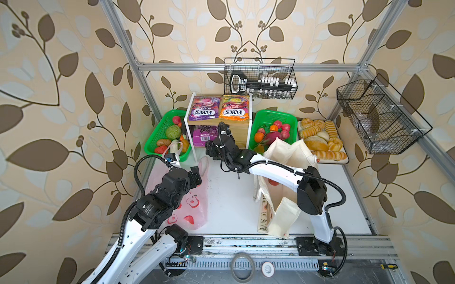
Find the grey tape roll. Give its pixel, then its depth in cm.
(252, 272), 65.9 cm
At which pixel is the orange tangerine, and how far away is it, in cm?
(259, 136), 107.5 cm
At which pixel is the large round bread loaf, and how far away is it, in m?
(315, 142), 1.044 m
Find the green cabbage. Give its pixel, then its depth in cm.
(173, 132), 105.8 cm
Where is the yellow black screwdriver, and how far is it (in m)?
(383, 266), 0.696 m
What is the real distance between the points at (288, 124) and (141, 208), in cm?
94.5
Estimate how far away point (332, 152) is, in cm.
103.6
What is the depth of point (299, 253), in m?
0.73
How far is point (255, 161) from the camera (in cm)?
58.1
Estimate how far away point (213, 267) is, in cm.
70.8
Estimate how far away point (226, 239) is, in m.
0.78
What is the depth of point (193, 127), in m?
0.89
